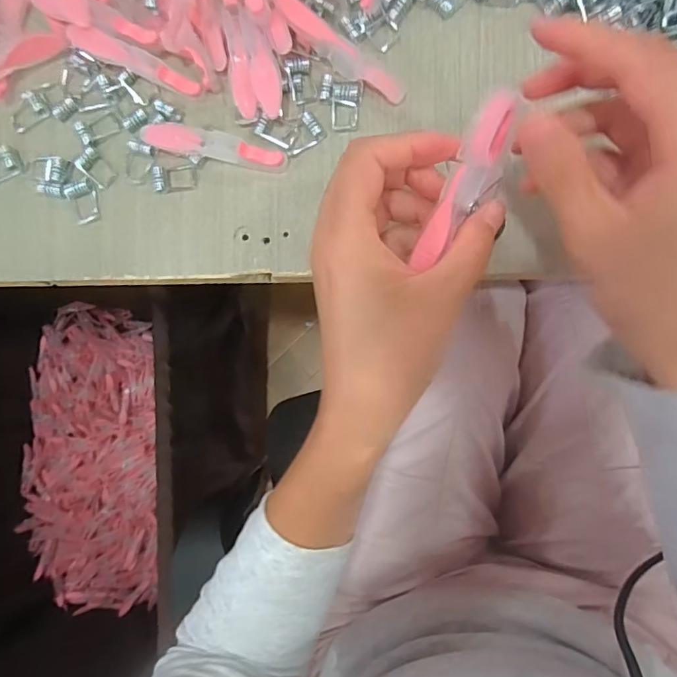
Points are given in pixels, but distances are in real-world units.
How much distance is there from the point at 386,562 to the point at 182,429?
1.169ft

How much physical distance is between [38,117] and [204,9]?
0.111 metres

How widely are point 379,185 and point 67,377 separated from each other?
0.969 metres

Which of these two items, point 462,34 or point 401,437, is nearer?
point 462,34

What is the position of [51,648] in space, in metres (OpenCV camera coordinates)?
(-0.543, 0.587, 0.908)

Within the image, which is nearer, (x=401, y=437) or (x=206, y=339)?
(x=401, y=437)

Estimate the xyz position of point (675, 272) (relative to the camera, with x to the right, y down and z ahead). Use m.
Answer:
(0.118, -0.023, 0.177)

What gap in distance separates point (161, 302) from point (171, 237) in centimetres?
37.2

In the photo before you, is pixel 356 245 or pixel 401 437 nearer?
pixel 356 245

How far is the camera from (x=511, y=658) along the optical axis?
0.301 meters

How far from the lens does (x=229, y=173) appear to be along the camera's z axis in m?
0.274

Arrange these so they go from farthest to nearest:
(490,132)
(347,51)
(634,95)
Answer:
(347,51)
(490,132)
(634,95)

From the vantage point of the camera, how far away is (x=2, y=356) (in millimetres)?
921

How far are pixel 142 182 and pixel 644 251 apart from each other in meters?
0.245

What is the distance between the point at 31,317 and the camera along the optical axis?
98.4cm

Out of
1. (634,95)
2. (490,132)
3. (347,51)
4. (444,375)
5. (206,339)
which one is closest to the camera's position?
(634,95)

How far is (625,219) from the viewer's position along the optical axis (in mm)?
179

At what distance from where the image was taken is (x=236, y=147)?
10.42 inches

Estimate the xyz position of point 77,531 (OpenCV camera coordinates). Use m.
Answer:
(-0.508, 0.375, 0.943)

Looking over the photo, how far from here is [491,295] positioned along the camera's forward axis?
1.041 ft

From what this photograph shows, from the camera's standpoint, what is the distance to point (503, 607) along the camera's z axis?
33.3cm

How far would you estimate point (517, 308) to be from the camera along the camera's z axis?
329mm

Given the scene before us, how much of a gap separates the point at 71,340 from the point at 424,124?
3.075 feet
